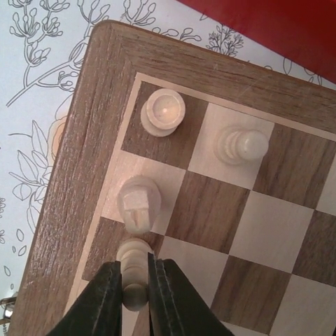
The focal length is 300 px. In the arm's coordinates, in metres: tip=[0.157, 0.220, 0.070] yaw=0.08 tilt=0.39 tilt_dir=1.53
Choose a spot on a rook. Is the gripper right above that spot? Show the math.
Rook: pixel (165, 112)
Where the gripper would land: (140, 277)
Gap right in the picture ≈ 0.008 m
Gap up in the picture ≈ 0.053 m
Picture right, in the arm's axes = (cos(yaw), sin(yaw)) = (cos(0.08), sin(0.08)) = (0.997, 0.080)
Picture up, in the arm's axes = (-sin(yaw), cos(yaw)) = (-0.080, 0.997)
Move = gap right × picture right + gap up × picture up = 0.008 × (0.997, 0.080) + 0.053 × (-0.080, 0.997) = (0.004, 0.053) m
Goal = tip + move = (0.157, 0.220) + (0.004, 0.053) = (0.161, 0.273) m
Distance to move = √(0.004² + 0.053²) = 0.053 m
Lined up (within 0.02 m)? 0.053 ≥ 0.02, so no
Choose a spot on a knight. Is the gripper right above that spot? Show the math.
Knight: pixel (139, 203)
Where the gripper would land: (140, 277)
Gap right in the picture ≈ 0.000 m
Gap up in the picture ≈ 0.023 m
Picture right, in the arm's axes = (cos(yaw), sin(yaw)) = (cos(0.08), sin(0.08)) = (0.997, 0.080)
Picture up, in the arm's axes = (-sin(yaw), cos(yaw)) = (-0.080, 0.997)
Move = gap right × picture right + gap up × picture up = 0.000 × (0.997, 0.080) + 0.023 × (-0.080, 0.997) = (-0.002, 0.023) m
Goal = tip + move = (0.157, 0.220) + (-0.002, 0.023) = (0.155, 0.243) m
Distance to move = √((-0.002)² + 0.023²) = 0.023 m
Lined up (within 0.02 m)? 0.023 ≥ 0.02, so no
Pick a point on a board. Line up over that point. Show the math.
Board: pixel (67, 181)
Where the gripper would land: (140, 277)
Gap right in the picture ≈ -0.031 m
Gap up in the picture ≈ 0.028 m
Picture right, in the arm's axes = (cos(yaw), sin(yaw)) = (cos(0.08), sin(0.08)) = (0.997, 0.080)
Picture up, in the arm's axes = (-sin(yaw), cos(yaw)) = (-0.080, 0.997)
Move = gap right × picture right + gap up × picture up = -0.031 × (0.997, 0.080) + 0.028 × (-0.080, 0.997) = (-0.033, 0.025) m
Goal = tip + move = (0.157, 0.220) + (-0.033, 0.025) = (0.124, 0.245) m
Distance to move = √((-0.033)² + 0.025²) = 0.041 m
Already lined up (within 0.02 m)? 0.041 ≥ 0.02, so no
